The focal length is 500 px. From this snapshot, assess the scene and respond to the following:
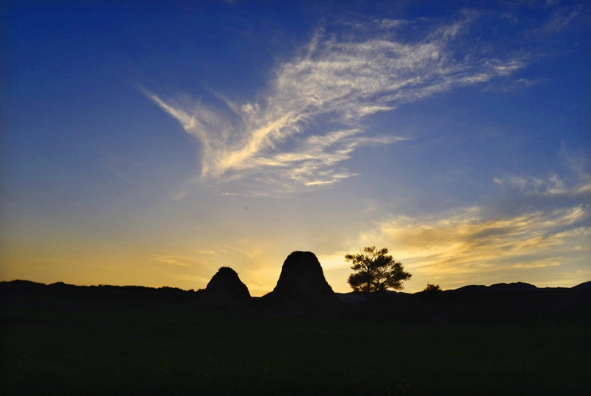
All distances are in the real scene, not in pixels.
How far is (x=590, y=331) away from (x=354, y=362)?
3106 cm

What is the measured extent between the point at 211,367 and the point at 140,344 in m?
14.5

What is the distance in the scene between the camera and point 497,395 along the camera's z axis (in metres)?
22.6

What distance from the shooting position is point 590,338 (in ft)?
146

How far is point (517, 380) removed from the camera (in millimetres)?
25688

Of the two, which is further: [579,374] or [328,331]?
[328,331]

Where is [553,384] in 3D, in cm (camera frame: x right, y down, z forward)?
(1269, 914, 2473)

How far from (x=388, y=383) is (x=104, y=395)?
13039 mm

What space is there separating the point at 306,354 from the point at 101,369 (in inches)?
518

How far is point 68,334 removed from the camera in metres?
48.5

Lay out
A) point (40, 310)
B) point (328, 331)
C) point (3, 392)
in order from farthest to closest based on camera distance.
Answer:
1. point (40, 310)
2. point (328, 331)
3. point (3, 392)

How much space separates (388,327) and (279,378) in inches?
1533

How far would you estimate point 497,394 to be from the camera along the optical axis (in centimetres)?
2284

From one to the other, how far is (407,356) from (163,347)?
1808 centimetres

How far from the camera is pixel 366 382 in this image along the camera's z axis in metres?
24.1

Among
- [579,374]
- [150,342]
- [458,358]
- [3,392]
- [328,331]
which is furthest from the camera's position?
[328,331]

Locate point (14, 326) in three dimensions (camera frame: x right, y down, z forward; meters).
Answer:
(-31.96, 14.55, 57.31)

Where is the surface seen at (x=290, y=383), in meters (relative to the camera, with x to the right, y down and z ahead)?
(-0.25, 8.91, 24.22)

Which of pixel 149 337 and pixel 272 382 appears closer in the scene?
pixel 272 382

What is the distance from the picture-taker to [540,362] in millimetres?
32000

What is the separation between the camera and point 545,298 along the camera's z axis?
69438 millimetres

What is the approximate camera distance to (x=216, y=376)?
25500 mm

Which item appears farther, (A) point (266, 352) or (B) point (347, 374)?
(A) point (266, 352)
